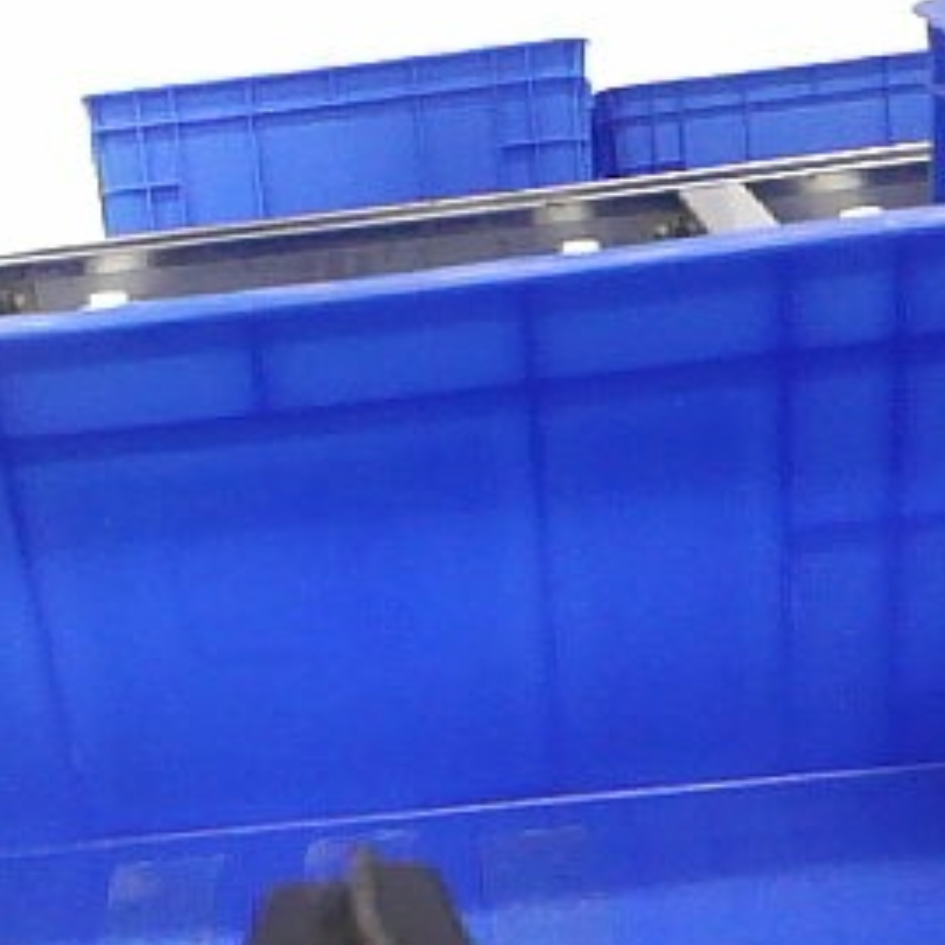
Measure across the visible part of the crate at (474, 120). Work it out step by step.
True size ≈ 37.5 cm
Edge pixels: (99, 166), (586, 109)
Apparent size = √((586 - 99)² + (166 - 109)²) = 490 px
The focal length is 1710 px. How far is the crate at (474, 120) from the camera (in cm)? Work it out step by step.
Depth = focal length × true size / apparent size = 1710 × 37.5 / 490 = 130.9 cm
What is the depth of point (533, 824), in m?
0.469
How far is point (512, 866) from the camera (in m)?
0.455
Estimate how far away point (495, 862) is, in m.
0.456
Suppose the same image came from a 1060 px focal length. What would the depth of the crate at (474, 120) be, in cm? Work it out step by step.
Depth = focal length × true size / apparent size = 1060 × 37.5 / 490 = 81.1 cm
